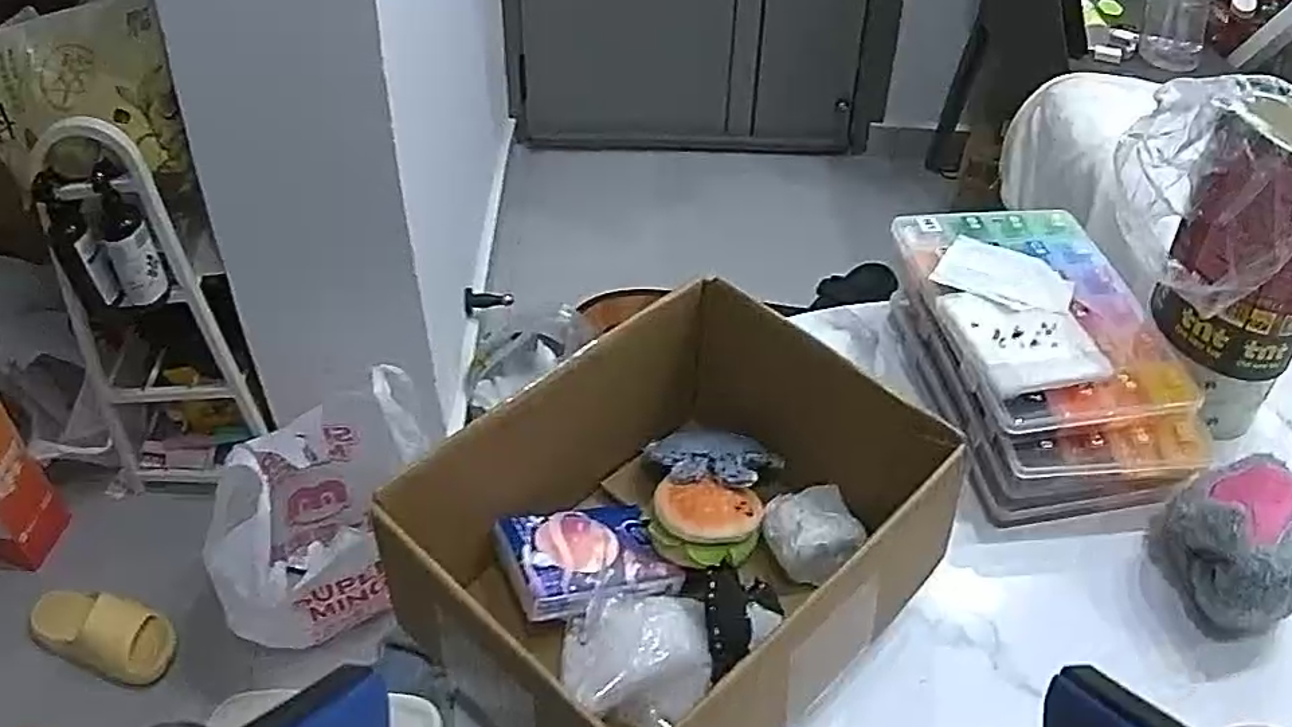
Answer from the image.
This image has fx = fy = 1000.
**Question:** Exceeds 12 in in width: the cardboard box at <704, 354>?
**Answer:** no

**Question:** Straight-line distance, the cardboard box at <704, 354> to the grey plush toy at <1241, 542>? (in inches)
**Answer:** approximately 11.2 in

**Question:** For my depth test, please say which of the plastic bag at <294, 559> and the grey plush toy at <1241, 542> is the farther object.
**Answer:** the plastic bag

